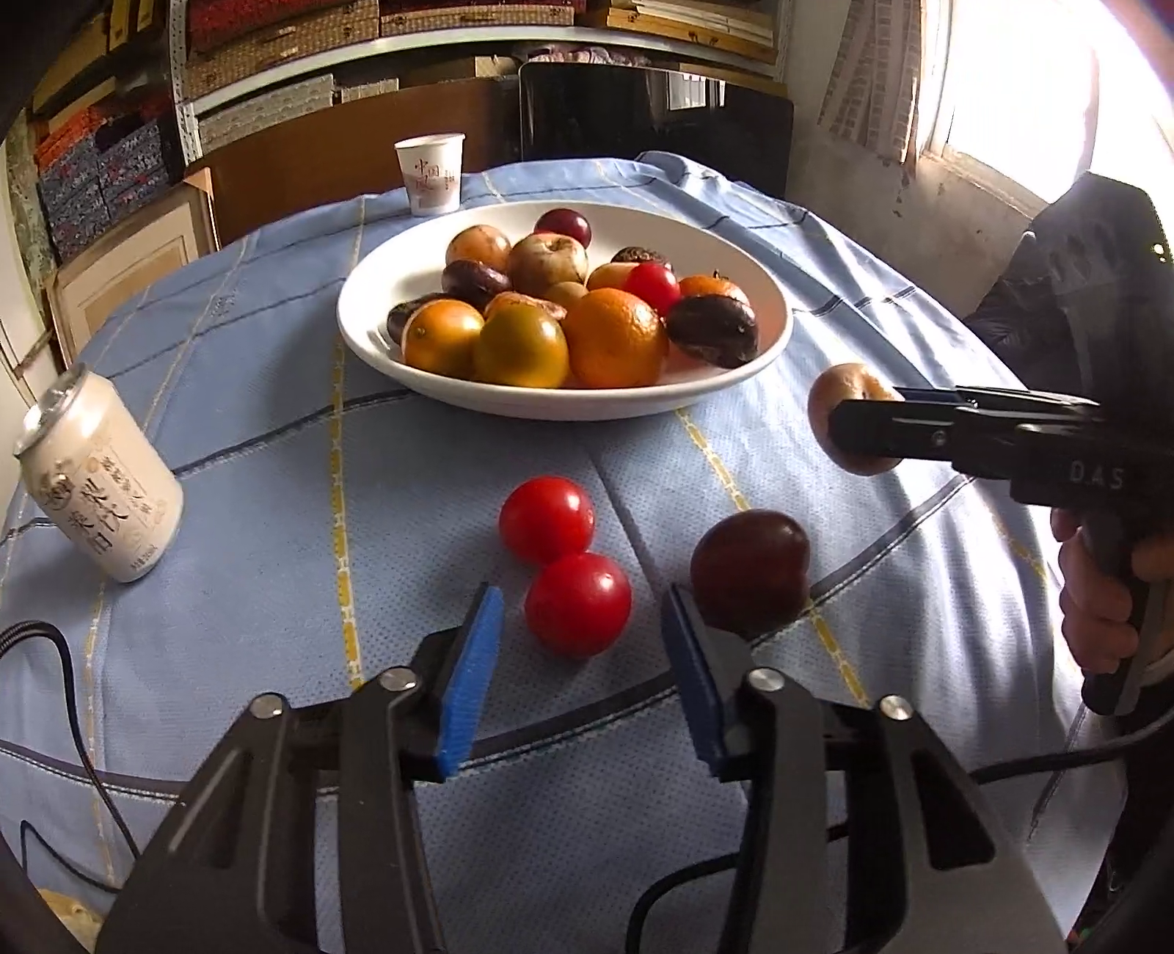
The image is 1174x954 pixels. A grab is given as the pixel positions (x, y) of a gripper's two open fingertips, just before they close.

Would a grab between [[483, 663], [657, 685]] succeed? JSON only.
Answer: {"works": false, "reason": "slips"}

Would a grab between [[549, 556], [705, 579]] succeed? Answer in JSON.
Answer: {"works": false, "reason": "slips"}

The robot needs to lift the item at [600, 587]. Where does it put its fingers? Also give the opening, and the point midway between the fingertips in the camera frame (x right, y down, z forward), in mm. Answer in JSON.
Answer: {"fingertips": [[493, 609], [659, 622]], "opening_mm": 52, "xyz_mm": [-1, 42, 137]}

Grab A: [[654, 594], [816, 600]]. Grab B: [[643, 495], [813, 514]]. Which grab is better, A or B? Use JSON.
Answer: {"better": "A", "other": "misses"}

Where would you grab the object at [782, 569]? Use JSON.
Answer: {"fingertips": [[669, 534], [809, 644]]}

